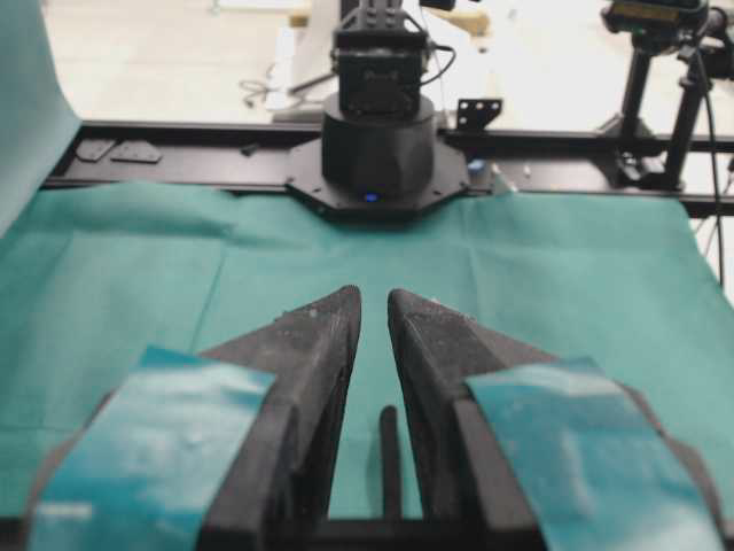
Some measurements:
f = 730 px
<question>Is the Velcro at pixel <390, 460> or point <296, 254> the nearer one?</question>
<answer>That's the Velcro at pixel <390, 460>.</answer>
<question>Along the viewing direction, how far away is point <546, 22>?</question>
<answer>Approximately 357.5 centimetres.</answer>
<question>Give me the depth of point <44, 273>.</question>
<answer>Looks like 66.4 centimetres.</answer>
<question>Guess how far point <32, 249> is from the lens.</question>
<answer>Estimated at 69.9 centimetres.</answer>
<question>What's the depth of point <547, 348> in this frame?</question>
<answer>Estimated at 57.4 centimetres.</answer>
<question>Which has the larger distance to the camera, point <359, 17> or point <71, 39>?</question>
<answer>Farther: point <71, 39></answer>
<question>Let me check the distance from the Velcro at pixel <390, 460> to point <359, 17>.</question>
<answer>Looks like 46.0 centimetres.</answer>
